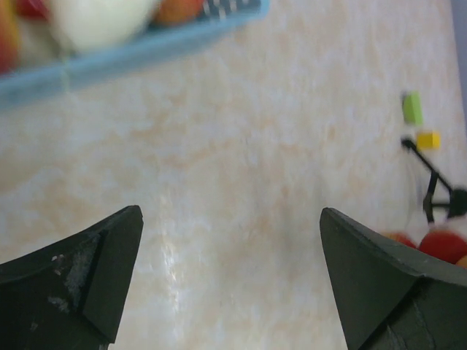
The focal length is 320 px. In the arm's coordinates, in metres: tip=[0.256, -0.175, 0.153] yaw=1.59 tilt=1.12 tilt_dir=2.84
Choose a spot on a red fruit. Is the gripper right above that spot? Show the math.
Red fruit: pixel (443, 244)
Where the gripper would land: (137, 219)
Gap right in the image ~ 0.173 m
Gap up in the image ~ -0.018 m
Image right, in the arm's axes = (cos(yaw), sin(yaw)) = (cos(1.59), sin(1.59)) = (-0.019, 1.000)
Image up, in the arm's axes = (-sin(yaw), cos(yaw)) = (-1.000, -0.019)
Move = gap right * image right + gap up * image up = 0.173 * (-0.019, 1.000) + (-0.018) * (-1.000, -0.019) = (0.015, 0.173) m
Goal = tip + move = (0.256, -0.175) + (0.015, 0.173) = (0.271, -0.002) m
Distance to move = sqrt(0.015**2 + 0.173**2) = 0.174 m
Lined up (within 0.02 m)? 0.174 >= 0.02, so no
